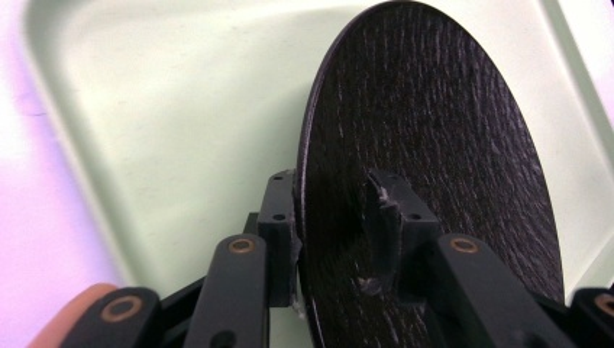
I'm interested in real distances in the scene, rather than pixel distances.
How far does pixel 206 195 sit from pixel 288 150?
42 mm

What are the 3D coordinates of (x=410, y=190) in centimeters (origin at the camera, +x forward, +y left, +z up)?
(9.0, -2.9, -0.5)

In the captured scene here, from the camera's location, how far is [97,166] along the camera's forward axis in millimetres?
112

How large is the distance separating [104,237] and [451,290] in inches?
4.35

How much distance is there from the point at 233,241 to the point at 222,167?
6.4 centimetres

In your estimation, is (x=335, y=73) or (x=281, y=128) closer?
(x=335, y=73)

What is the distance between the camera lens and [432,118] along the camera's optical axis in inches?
6.56

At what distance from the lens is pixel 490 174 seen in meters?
0.183

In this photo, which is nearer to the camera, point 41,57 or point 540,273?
point 41,57

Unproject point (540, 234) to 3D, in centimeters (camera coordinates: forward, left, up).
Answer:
(19.0, -14.3, -3.7)

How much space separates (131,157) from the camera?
0.383 feet

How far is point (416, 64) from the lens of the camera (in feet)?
0.532

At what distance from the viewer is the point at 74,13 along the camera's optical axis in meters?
0.115

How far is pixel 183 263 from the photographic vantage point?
0.389 feet

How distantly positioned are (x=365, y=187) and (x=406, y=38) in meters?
0.089

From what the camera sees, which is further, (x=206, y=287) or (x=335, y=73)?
(x=335, y=73)

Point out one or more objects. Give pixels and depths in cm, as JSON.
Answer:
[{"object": "plate", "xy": [435, 167], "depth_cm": 16.3}, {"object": "pale tray", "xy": [167, 109], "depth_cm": 12.5}]

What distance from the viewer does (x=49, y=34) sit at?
0.359ft
